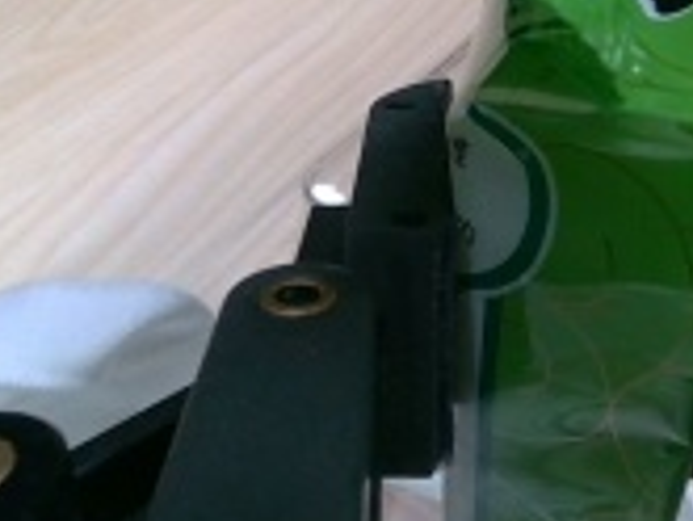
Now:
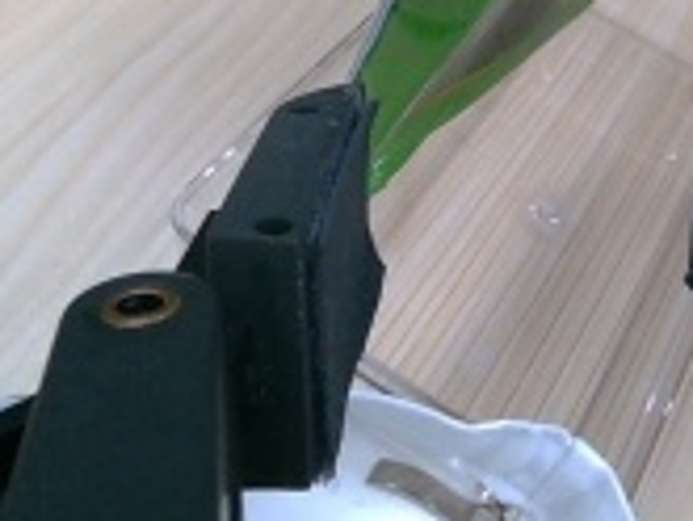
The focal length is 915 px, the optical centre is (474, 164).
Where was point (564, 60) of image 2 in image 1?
hidden
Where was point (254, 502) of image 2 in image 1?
hidden
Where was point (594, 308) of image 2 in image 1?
hidden
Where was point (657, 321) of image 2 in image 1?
out of view
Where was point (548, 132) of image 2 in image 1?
hidden
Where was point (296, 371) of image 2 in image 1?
on the gripper
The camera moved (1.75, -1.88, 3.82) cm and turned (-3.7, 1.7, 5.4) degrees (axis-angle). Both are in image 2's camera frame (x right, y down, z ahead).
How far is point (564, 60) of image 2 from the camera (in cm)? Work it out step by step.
Match in image 1: hidden, so can't triangulate
Depth ≈ 41.2 cm
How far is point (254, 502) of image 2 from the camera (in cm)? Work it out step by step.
Match in image 1: hidden, so can't triangulate
Depth ≈ 20.3 cm
